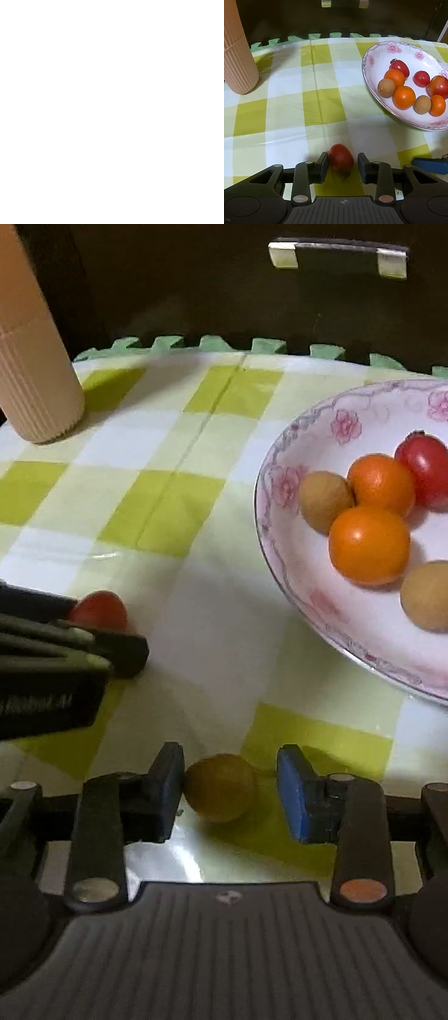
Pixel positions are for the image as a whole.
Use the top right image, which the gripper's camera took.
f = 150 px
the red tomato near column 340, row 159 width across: 0.032 meters
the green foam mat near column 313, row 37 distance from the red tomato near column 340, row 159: 0.259 meters
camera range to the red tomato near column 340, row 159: 0.144 meters
